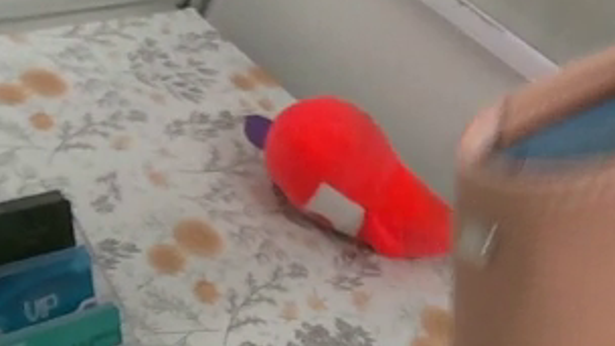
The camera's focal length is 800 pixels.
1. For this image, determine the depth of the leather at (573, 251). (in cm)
Roughly 12.4 cm from the viewpoint.
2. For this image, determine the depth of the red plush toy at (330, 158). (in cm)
Roughly 63.7 cm from the viewpoint.
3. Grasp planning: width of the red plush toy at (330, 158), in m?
Roughly 0.089 m.
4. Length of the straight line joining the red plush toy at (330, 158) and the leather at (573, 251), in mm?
That's roughly 515 mm.
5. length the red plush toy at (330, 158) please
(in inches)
6.5 in, roughly.
